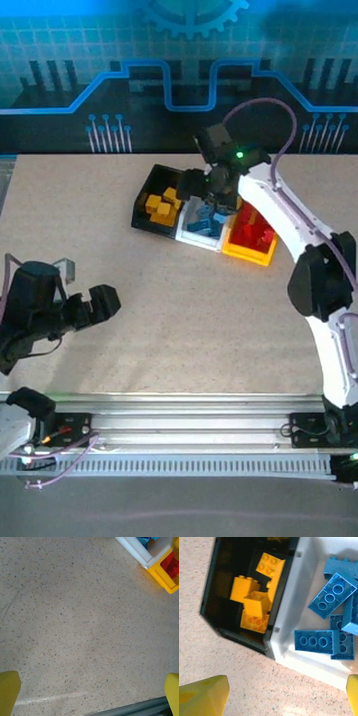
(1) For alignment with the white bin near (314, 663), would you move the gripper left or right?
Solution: right
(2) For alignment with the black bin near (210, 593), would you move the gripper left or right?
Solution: left
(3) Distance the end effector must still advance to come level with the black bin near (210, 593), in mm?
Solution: about 142mm
